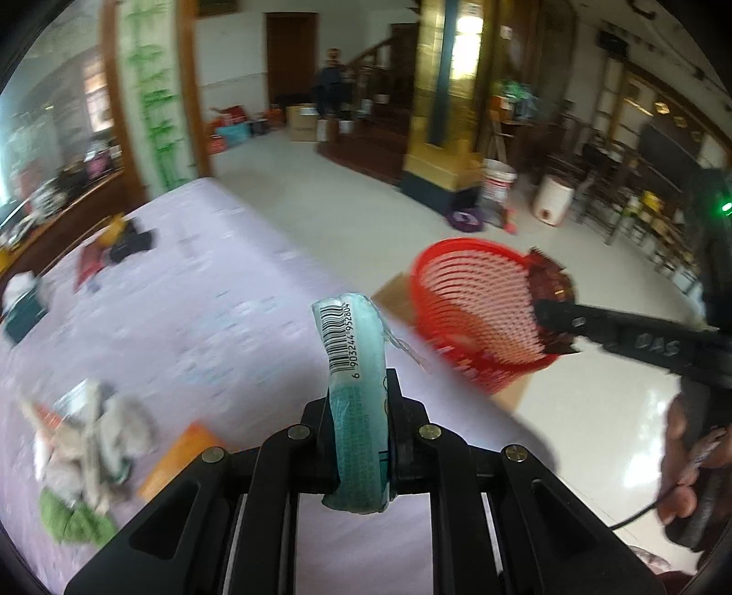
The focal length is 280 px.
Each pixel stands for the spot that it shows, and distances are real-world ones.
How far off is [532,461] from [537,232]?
2380 mm

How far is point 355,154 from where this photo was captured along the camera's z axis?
2485mm

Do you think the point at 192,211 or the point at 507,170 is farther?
the point at 507,170

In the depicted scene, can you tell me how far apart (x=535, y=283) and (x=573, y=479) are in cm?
121.4

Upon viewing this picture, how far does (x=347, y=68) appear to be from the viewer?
2.059 meters

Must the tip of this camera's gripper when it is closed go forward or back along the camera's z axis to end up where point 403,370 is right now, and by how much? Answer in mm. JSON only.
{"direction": "forward", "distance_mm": 126}

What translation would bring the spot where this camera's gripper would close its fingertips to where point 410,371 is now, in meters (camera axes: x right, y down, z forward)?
(0.043, 0.028, 0.126)

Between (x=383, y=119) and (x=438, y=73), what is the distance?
1.378m

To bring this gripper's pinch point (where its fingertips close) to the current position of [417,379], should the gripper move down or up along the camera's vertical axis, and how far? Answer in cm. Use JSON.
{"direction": "down", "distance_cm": 3.4}

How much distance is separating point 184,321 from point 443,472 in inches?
13.21

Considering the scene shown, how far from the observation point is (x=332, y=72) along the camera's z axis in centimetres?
202.0

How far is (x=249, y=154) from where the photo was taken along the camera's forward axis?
2.854m

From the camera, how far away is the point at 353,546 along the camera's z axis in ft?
0.507

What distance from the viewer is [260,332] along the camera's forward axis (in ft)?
0.938

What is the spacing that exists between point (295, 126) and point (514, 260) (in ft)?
11.591

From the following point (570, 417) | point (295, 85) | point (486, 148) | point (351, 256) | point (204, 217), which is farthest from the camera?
point (295, 85)

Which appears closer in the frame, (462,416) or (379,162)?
(462,416)

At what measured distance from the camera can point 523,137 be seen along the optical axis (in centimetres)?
190.3

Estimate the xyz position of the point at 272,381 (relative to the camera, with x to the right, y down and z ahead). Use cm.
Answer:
(-8.7, 7.3, 25.0)

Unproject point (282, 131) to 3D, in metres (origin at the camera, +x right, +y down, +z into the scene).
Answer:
(-1.210, -2.561, 3.483)

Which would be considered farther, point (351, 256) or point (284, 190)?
point (284, 190)

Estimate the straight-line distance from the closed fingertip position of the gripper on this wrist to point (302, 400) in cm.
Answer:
13.3

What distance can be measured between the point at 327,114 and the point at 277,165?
776 millimetres

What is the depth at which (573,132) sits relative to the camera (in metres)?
1.806

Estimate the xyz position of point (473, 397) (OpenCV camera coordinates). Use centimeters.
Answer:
(10.2, 8.7, 23.8)

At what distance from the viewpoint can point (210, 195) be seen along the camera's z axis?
1.679 ft

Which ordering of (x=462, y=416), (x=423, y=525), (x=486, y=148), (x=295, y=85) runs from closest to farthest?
1. (x=423, y=525)
2. (x=462, y=416)
3. (x=486, y=148)
4. (x=295, y=85)
